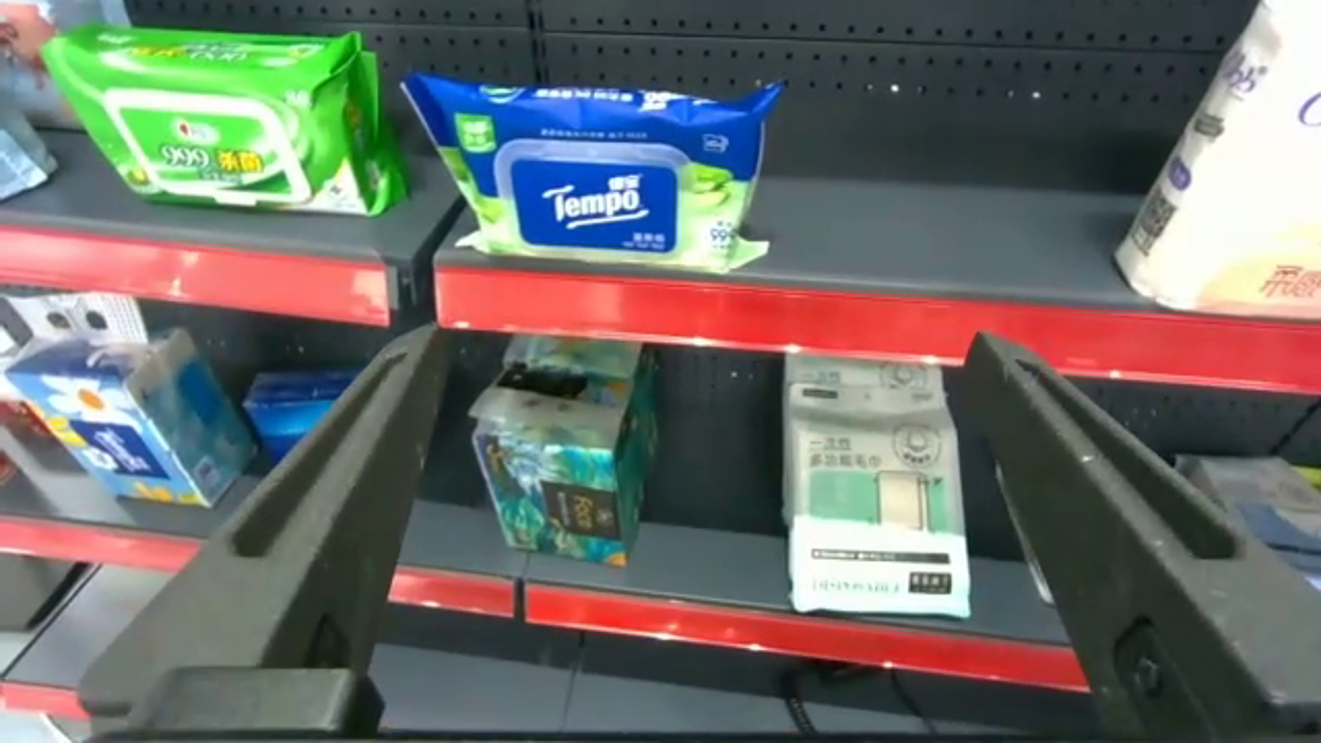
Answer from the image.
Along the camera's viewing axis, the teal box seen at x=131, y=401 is 651 mm out.
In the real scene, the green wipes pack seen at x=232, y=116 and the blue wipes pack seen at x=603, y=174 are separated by 239 mm, point to point.
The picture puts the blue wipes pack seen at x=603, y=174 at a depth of 379 mm.
